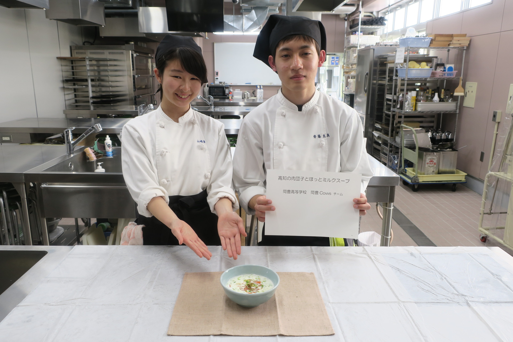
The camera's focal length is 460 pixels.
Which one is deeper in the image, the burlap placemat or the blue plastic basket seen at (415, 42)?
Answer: blue plastic basket
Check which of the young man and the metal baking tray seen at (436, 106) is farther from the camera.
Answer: metal baking tray
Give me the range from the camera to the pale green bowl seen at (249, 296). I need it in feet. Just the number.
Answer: 3.6
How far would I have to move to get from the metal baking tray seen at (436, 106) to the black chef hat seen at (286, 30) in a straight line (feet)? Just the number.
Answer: 10.9
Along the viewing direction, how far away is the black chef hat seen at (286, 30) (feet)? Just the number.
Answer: 4.8
